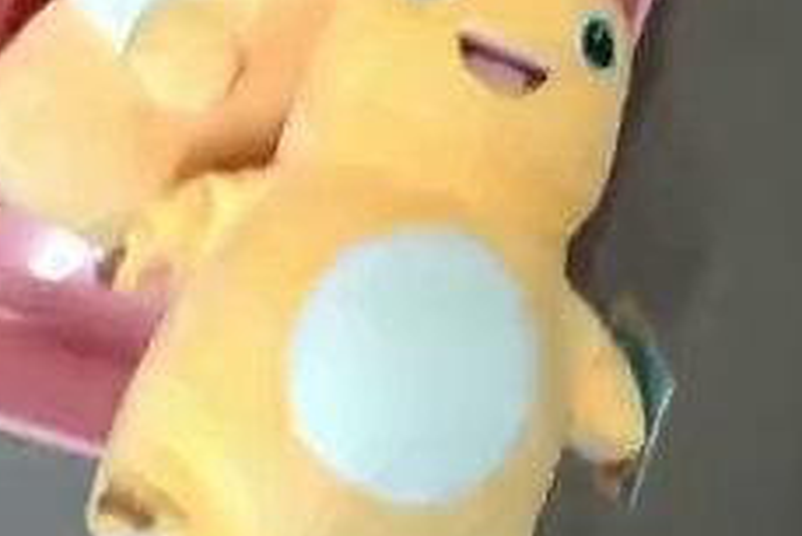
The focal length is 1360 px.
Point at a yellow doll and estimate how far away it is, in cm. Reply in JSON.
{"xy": [376, 359], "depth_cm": 40.2}
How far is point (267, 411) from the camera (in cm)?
40.6
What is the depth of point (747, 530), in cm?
62.3
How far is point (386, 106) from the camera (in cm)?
43.2
